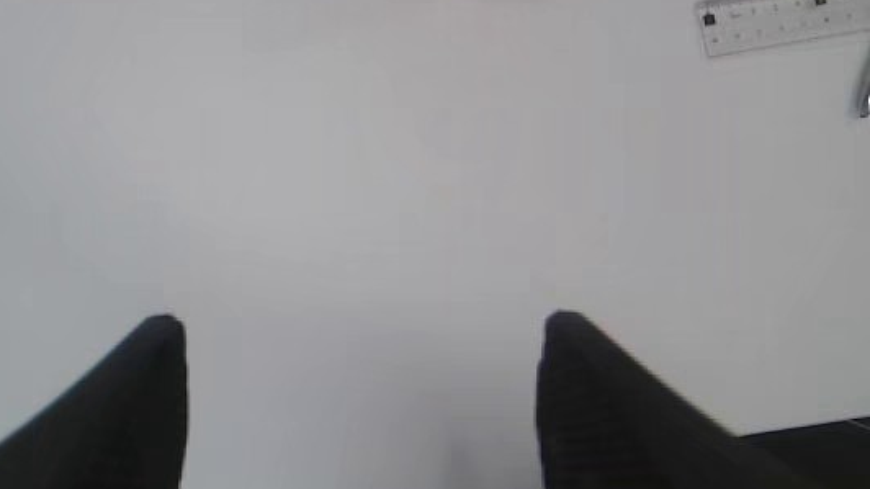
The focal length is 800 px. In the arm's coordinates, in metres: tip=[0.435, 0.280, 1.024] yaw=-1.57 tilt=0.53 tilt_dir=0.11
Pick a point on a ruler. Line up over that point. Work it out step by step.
Ruler: pixel (825, 7)
Going straight down, the gripper lands at: (388, 313)
Gap right in the image ≈ 0.206 m
Gap up in the image ≈ 0.147 m
Image right, in the arm's axes = (cos(yaw), sin(yaw)) = (cos(-1.57), sin(-1.57)) = (0.001, -1.000)
Image up, in the arm's axes = (-sin(yaw), cos(yaw)) = (1.000, 0.001)
Move = gap right × image right + gap up × image up = 0.206 × (0.001, -1.000) + 0.147 × (1.000, 0.001) = (0.147, -0.206) m
Target = tip + move = (0.435, 0.280) + (0.147, -0.206) = (0.582, 0.074) m
Length of the move = √(0.147² + (-0.206)²) = 0.253 m
Lined up before moving (within 0.02 m)? 0.253 ≥ 0.02, so no
